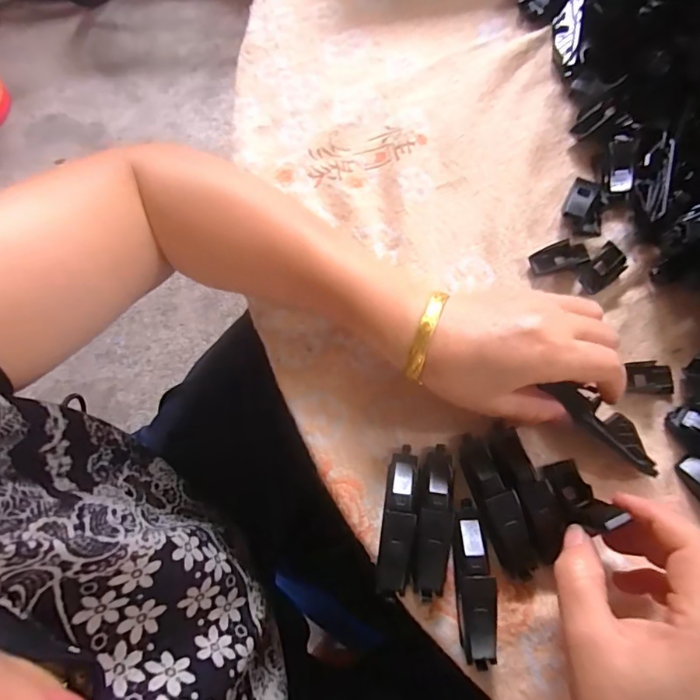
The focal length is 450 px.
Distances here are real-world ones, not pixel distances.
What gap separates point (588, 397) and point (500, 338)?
8.1cm

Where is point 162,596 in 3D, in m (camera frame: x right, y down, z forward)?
(-0.109, 0.144, 0.268)

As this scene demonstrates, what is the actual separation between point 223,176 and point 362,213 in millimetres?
96

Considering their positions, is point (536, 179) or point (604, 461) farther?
point (536, 179)

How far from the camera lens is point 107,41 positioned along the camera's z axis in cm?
146.8

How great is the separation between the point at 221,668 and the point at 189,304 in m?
1.015

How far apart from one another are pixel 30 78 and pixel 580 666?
6.458 feet

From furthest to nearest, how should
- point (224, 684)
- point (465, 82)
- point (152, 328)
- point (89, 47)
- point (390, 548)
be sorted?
point (89, 47) → point (152, 328) → point (465, 82) → point (224, 684) → point (390, 548)

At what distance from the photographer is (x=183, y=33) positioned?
58.74 inches

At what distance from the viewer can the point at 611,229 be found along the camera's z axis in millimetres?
306

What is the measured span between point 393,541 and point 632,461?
5.66 inches

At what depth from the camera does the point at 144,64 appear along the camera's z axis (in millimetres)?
1459

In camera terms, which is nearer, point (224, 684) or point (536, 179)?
point (224, 684)

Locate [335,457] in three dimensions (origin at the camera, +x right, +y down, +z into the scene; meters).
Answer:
(-0.008, 0.067, 0.279)

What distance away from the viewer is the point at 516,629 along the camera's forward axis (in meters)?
0.237

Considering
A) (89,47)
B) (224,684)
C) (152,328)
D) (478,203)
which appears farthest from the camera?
(89,47)

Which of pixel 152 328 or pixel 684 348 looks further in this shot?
pixel 152 328

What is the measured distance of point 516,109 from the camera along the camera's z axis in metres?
0.353

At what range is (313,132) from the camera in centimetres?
36.0

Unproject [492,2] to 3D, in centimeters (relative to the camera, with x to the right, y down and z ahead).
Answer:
(12.5, -30.2, 39.4)

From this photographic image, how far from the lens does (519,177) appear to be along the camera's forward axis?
0.329 meters

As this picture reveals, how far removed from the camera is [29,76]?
1505mm

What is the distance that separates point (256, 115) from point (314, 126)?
4.9cm
